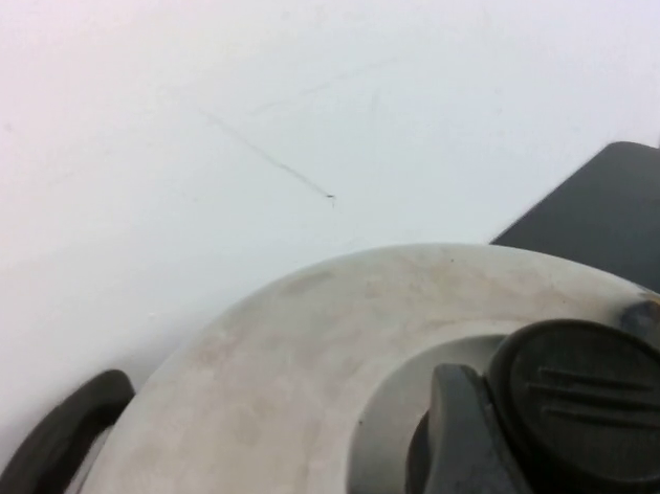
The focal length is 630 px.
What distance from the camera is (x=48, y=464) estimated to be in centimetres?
23.4

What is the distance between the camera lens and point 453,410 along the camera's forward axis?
9.2 cm

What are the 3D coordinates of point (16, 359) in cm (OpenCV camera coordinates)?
(-13.4, 4.8, 27.2)

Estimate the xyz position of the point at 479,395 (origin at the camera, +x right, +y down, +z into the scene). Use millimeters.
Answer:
(23, 23, 96)

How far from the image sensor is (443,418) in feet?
0.30

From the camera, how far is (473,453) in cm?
8.1

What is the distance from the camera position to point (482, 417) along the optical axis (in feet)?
0.29

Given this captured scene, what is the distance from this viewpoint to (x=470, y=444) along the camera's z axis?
0.08m

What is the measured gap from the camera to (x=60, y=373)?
290mm

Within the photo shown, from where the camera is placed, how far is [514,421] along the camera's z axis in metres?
0.09

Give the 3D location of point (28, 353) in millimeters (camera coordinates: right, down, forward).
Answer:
(-131, 46, 276)

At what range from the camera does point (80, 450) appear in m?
0.24
